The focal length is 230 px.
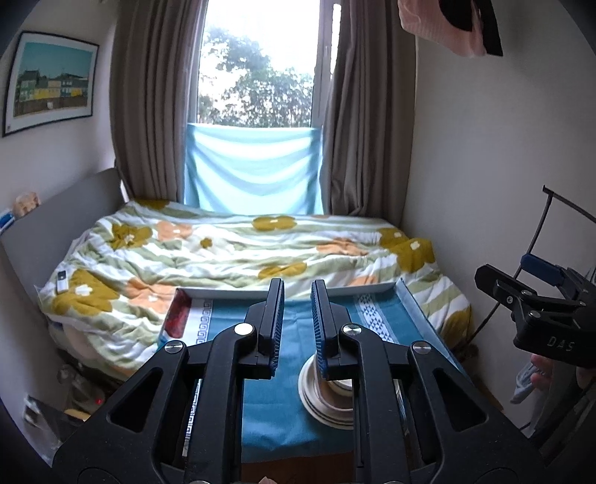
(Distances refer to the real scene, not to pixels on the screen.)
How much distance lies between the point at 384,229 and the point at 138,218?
1.59 metres

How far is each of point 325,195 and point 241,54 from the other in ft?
4.12

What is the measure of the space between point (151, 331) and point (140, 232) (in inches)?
27.13

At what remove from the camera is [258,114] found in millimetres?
1495

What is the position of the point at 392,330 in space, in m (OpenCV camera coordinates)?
(0.242, 0.266, 0.516)

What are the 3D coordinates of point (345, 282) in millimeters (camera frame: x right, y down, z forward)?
(203, 238, 962)

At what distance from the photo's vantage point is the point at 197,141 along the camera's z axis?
4.798ft

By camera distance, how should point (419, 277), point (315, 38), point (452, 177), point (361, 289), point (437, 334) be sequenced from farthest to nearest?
point (315, 38)
point (452, 177)
point (419, 277)
point (361, 289)
point (437, 334)

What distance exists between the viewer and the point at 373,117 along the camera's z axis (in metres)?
1.37

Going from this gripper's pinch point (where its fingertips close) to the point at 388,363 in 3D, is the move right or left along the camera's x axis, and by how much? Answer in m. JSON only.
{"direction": "right", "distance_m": 0.029}

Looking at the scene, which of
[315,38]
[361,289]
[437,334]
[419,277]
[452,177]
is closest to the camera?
[437,334]

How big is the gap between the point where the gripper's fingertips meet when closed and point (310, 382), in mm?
343

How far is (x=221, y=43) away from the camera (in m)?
1.19

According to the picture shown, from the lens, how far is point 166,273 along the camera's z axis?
3.015ft

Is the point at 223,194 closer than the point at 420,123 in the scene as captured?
No

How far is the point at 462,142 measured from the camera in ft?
3.20

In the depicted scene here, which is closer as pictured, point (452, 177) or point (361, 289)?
point (361, 289)

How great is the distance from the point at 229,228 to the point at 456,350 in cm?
135.2

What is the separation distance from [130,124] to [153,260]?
38.90 inches

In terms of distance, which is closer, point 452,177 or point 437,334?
point 437,334

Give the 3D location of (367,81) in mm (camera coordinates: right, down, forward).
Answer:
(453, -958, 1233)

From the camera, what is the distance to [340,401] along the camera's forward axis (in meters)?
0.30

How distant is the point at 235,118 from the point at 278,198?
68.8 cm

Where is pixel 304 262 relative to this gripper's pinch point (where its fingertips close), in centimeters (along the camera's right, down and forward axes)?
(2.8, 12.2, 89.7)

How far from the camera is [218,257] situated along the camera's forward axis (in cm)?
107.1

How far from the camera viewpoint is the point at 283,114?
1524 mm

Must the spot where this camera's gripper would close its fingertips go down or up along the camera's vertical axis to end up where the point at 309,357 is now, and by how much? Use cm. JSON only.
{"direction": "down", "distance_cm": 25.1}
